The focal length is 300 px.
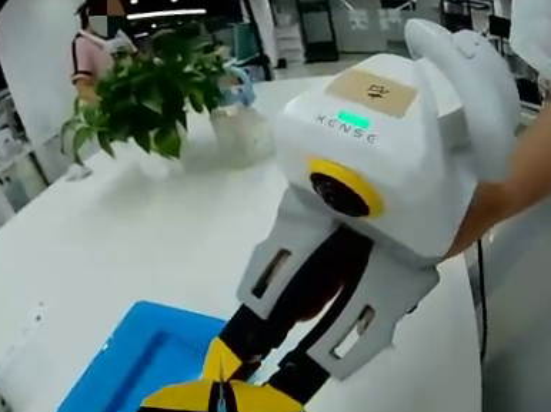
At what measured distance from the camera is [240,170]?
2.146 ft

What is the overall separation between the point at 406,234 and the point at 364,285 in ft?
0.14

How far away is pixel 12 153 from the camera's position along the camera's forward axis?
2.21 m

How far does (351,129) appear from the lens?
80 millimetres

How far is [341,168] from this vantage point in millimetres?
83

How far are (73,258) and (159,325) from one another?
30.4 centimetres

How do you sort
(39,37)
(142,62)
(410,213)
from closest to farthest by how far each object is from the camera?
(410,213) < (142,62) < (39,37)

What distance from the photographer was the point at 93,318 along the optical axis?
342 mm

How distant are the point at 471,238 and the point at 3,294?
2.326 ft

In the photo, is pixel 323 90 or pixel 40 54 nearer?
pixel 323 90

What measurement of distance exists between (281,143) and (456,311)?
30.9 centimetres

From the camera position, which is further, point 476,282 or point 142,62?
point 142,62

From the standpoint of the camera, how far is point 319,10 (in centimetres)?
477.6

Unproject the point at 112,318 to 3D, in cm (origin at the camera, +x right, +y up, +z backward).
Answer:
(-21.8, -15.3, -34.2)

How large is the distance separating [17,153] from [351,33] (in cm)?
561.5

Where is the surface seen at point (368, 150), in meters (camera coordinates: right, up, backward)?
(0.025, 0.015, -0.077)

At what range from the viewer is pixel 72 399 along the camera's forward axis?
0.19m

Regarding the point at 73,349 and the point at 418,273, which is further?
the point at 73,349

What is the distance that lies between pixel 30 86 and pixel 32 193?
128.4cm

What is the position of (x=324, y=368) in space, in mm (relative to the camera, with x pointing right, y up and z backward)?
(24, -71, -118)

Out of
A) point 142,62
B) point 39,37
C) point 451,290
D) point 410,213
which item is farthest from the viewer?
point 39,37

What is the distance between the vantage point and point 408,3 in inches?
163.68

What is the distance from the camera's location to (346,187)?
0.09 metres
